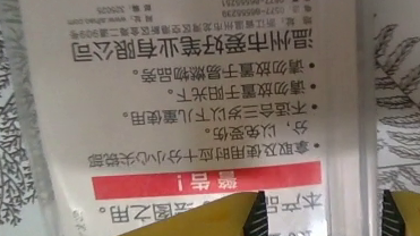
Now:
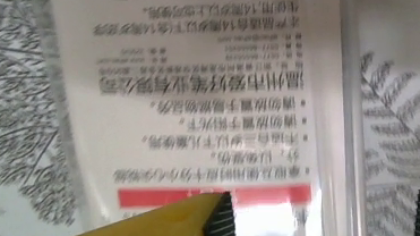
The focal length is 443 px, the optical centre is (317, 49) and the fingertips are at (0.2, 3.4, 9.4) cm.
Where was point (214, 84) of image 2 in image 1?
[208, 46]
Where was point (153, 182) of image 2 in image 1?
[135, 167]
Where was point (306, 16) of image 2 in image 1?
out of view
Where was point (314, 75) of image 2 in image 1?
[324, 33]
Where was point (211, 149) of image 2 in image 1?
[204, 124]
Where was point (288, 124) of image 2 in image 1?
[294, 91]
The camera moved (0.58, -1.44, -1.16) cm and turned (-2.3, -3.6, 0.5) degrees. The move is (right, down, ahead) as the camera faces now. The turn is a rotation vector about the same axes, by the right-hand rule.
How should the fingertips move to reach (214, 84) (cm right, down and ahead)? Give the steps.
Match in image 1: (208, 46)
Lens distortion: small
With the camera's turn undone = (208, 46) rotated by (2.3, 3.6, -0.5) degrees = (237, 29)
Disparity in y = 29 - 84 = -55 px
Pixels from centre = 29 - 49 = -20 px
Depth = (focal length * move down - pixels from centre * move ahead) / disparity = (443 * (-1.44) - (-20) * (-1.16)) / (-55) = (-637.92 - 23.2) / (-55) = -661.12 / (-55) = 12.0 cm
Right of the camera = (x - centre x) * depth / focal length = (214 - 317) * 12.0 / 443 = -2.8 cm
Down from the camera = (y - centre y) * depth / focal length = (84 - 49) * 12.0 / 443 = 0.9 cm
From the fingertips = (right, down, depth) - fingertips = (-2.8, 0.9, 12.0) - (0.2, 3.4, 9.4) = (-3.0, -2.5, 2.6) cm
Between the fingers? no
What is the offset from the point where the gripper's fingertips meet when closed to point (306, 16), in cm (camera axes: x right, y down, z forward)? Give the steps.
Match in image 1: out of view, so can't triangulate
Depth by eye ~ 11.7 cm
Right of the camera = (x - centre x) * depth / focal length = (306 - 317) * 11.7 / 443 = -0.3 cm
Down from the camera = (y - centre y) * depth / focal length = (16 - 49) * 11.7 / 443 = -0.9 cm
From the fingertips = (right, down, depth) - fingertips = (-0.3, -0.9, 11.7) - (0.2, 3.4, 9.4) = (-0.5, -4.3, 2.3) cm
Between the fingers? no
